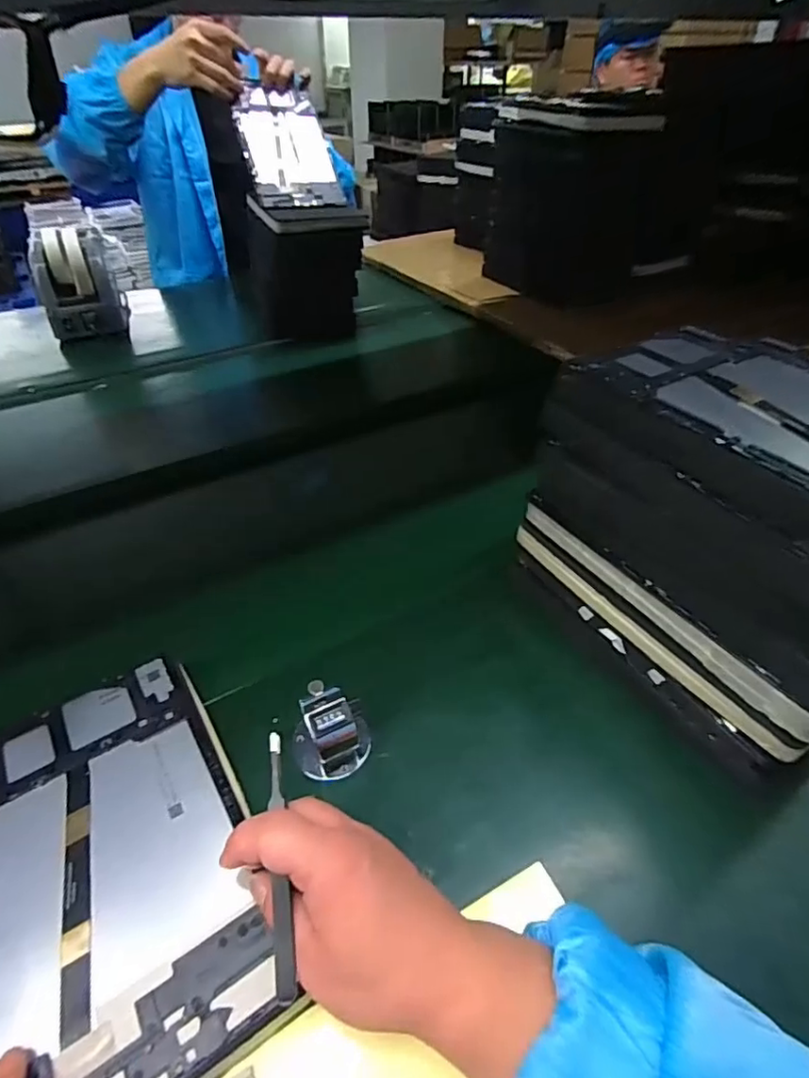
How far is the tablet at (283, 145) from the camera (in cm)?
93.5
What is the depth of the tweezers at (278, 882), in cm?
28.4
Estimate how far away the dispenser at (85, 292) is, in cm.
93.7
